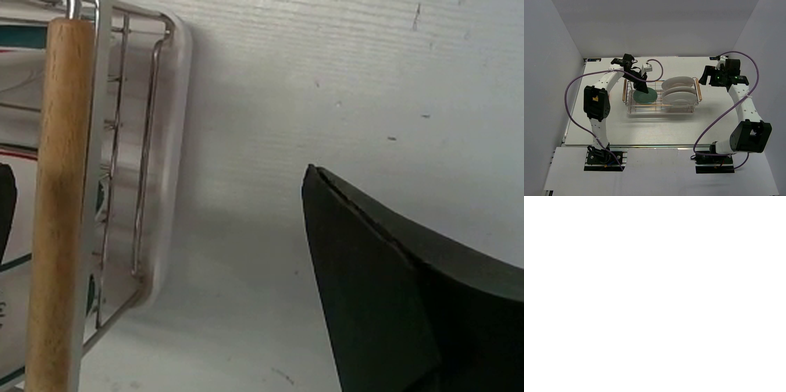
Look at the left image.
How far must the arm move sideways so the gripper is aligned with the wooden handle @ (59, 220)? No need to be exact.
Left 0.03 m
